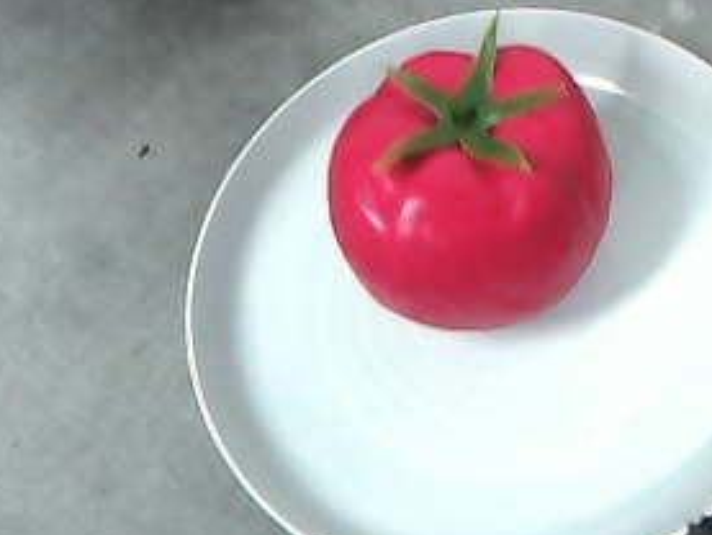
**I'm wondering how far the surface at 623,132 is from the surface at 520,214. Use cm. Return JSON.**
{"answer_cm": 8.3}

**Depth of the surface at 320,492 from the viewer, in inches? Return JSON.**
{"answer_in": 13.3}

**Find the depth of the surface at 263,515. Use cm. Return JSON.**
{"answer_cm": 34.8}

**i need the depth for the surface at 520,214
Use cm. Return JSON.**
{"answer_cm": 29.7}

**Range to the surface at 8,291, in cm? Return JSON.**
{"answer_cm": 40.4}

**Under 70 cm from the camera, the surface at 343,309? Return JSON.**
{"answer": true}

